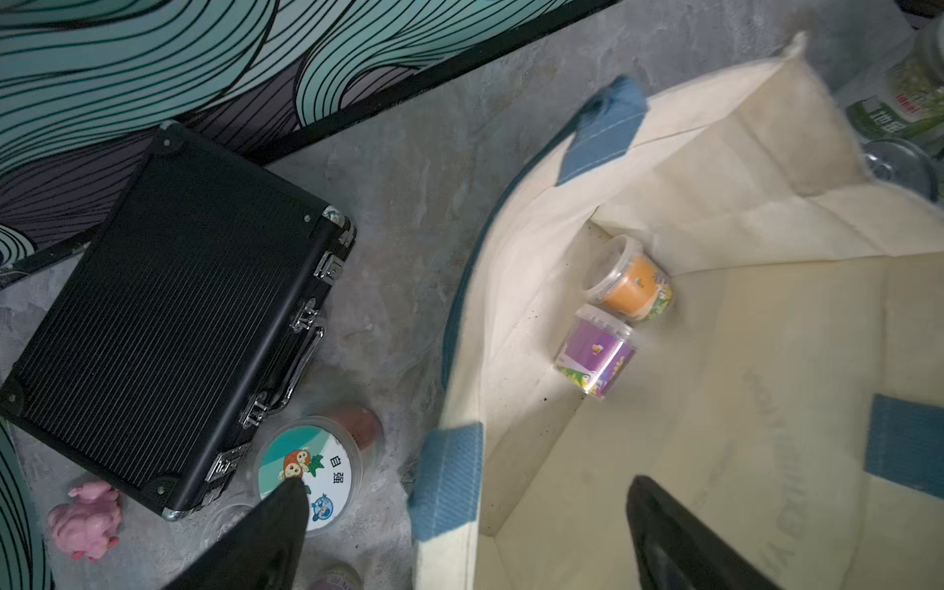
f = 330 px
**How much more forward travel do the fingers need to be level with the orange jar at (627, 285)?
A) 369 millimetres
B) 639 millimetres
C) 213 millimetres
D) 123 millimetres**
C)

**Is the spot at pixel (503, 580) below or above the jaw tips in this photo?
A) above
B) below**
B)

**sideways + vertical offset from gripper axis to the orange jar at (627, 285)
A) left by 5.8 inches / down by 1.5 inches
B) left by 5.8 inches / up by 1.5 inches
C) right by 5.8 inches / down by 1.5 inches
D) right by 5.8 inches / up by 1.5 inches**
C)

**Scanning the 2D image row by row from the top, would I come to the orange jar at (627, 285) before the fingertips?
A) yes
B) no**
A)

